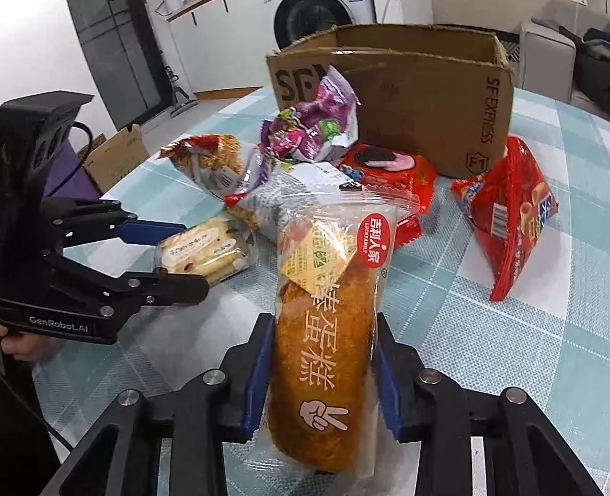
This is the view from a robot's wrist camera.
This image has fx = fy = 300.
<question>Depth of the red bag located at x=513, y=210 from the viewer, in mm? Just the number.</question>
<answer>134</answer>
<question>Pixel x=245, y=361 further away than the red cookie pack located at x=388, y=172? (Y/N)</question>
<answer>N</answer>
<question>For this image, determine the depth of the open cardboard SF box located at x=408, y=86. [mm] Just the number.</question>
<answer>200</answer>
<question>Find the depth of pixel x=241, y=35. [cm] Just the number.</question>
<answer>182.0</answer>
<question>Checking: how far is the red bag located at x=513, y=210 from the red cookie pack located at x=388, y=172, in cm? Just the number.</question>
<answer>10.2</answer>
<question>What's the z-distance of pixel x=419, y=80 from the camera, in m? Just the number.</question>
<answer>0.191</answer>
